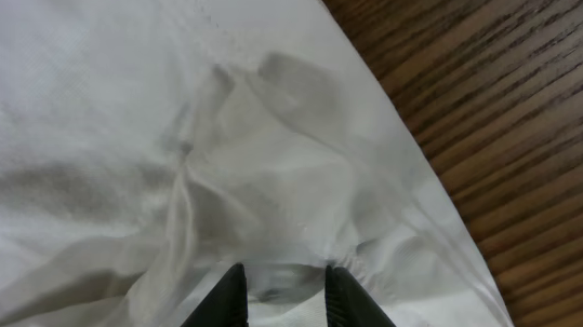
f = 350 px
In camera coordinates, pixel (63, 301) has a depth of 11.8 centimeters.
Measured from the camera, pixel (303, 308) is 11.3 centimeters away.
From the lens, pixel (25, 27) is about 7.8 centimeters away.
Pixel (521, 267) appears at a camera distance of 10.8 centimeters.
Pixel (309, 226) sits 9.7 centimeters from the camera.
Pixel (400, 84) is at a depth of 8.2 centimeters.
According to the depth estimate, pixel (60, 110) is 8.7 centimeters from the camera.
